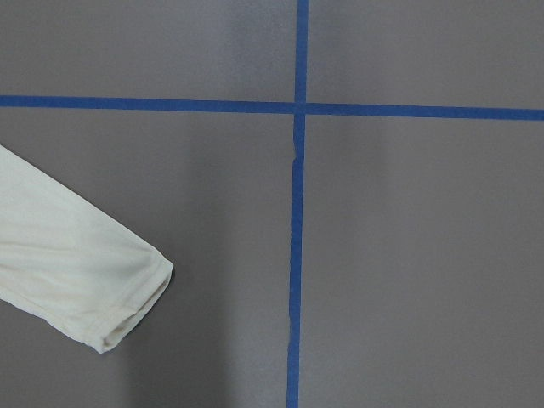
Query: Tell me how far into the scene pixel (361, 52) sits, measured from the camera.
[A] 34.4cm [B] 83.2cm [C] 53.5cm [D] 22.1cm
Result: A
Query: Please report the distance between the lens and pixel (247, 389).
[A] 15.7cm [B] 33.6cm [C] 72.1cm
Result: B
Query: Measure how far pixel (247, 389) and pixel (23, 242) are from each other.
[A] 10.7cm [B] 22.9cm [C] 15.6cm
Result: B
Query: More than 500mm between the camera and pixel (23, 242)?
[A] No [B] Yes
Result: A
